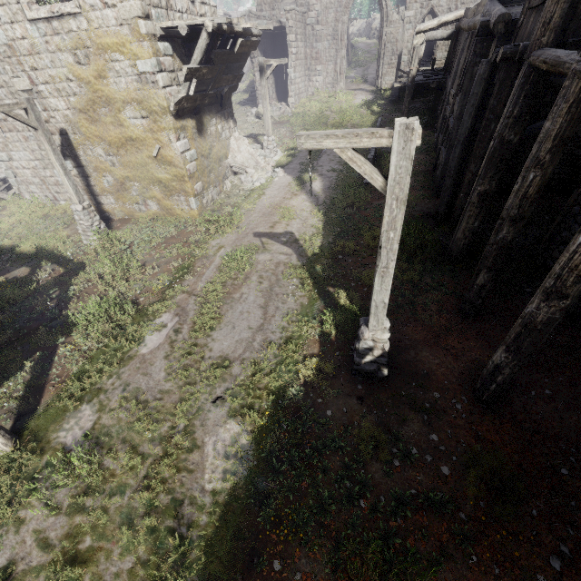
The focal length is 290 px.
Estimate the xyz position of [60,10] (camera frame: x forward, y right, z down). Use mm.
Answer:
(9070, -7185, -8744)

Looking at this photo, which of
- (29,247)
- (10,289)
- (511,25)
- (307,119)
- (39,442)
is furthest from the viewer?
(307,119)

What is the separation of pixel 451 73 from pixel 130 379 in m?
20.7

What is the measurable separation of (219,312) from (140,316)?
2.37m

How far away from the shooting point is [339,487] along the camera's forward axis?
478cm

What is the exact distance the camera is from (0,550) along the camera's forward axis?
14.4ft

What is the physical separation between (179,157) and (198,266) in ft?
15.3

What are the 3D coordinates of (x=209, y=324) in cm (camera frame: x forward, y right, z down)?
(761, -213, 89)

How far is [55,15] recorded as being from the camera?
9.16m

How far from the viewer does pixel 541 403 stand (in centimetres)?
541

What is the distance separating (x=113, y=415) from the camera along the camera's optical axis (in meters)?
5.99

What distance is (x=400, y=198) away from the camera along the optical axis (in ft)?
13.2

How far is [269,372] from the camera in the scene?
652cm

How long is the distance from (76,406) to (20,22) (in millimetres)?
12539

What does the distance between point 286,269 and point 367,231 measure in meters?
3.56

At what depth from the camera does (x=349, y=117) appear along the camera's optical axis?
21.1 metres

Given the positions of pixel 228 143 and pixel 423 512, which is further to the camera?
pixel 228 143

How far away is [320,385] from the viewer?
6277mm

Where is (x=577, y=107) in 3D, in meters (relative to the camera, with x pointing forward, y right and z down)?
(4.34, 4.29, -2.73)

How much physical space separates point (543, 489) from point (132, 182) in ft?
50.2

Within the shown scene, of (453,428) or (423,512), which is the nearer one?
(423,512)

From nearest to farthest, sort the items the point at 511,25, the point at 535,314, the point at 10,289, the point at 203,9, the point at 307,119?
the point at 535,314 → the point at 511,25 → the point at 10,289 → the point at 203,9 → the point at 307,119

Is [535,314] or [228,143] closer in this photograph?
[535,314]
